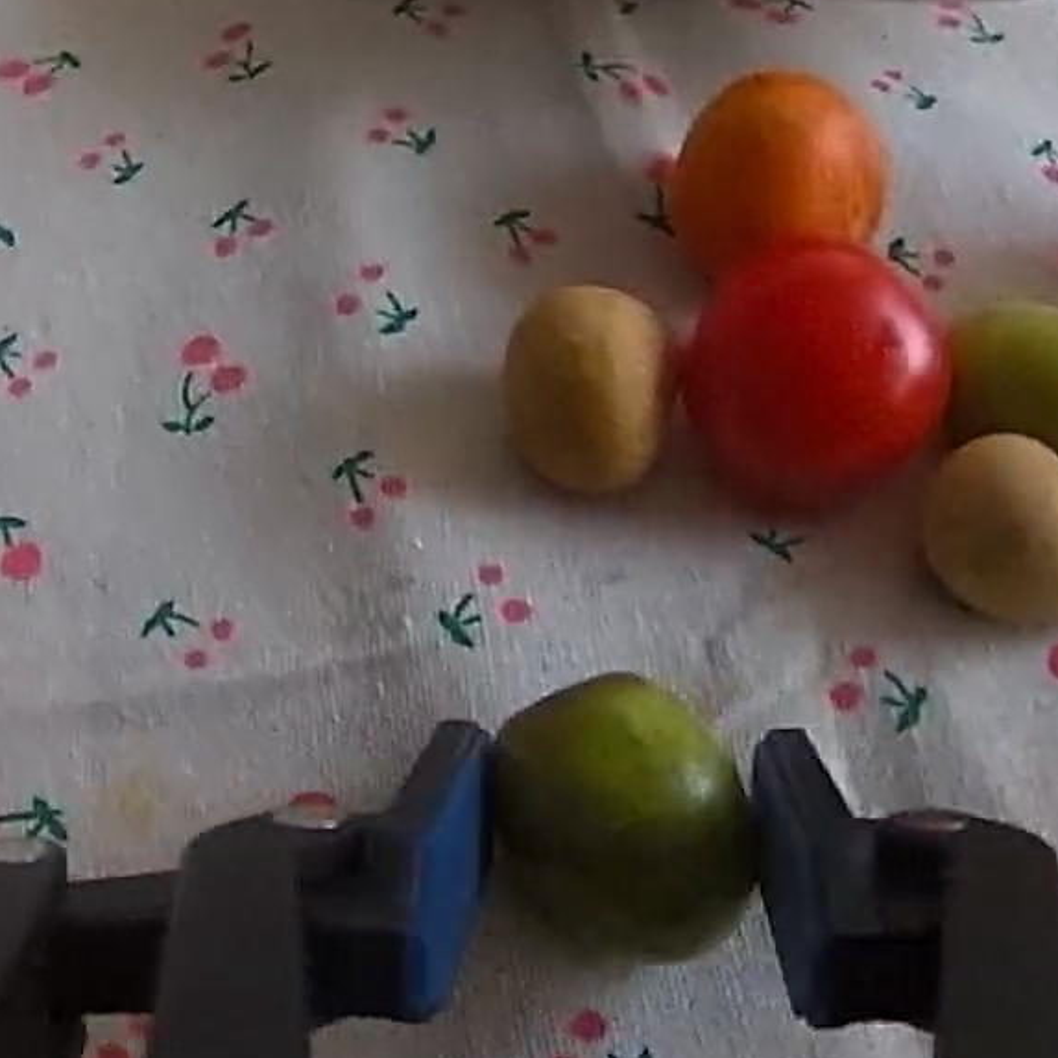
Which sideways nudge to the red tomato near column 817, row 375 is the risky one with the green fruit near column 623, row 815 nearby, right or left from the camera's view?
left
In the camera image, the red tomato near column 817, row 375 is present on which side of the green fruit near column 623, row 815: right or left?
right
